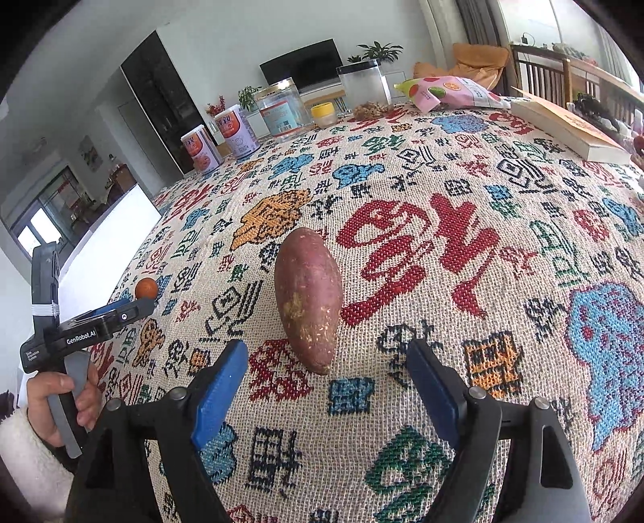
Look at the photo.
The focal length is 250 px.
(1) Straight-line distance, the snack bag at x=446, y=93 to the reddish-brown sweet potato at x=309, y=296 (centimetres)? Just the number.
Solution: 43.2
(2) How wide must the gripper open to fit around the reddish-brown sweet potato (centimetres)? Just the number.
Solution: 3.8
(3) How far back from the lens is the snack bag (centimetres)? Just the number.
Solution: 30.4
